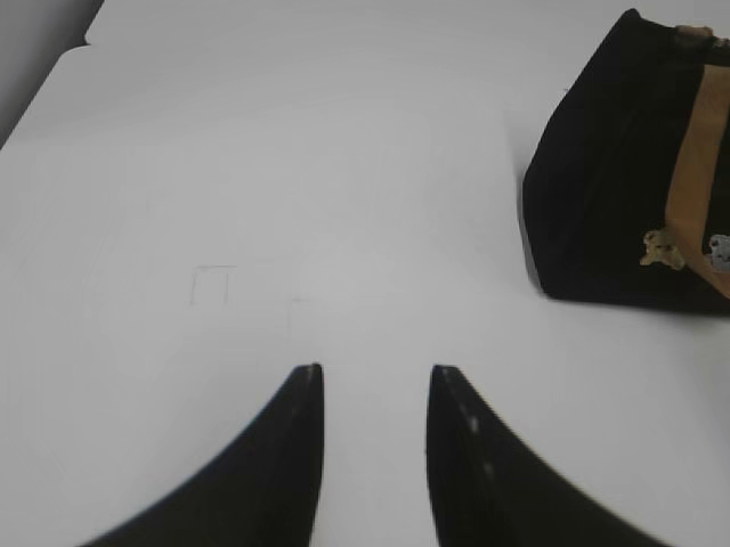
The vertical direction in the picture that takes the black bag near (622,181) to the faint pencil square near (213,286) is down.
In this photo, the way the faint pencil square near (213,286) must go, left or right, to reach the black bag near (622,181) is right.
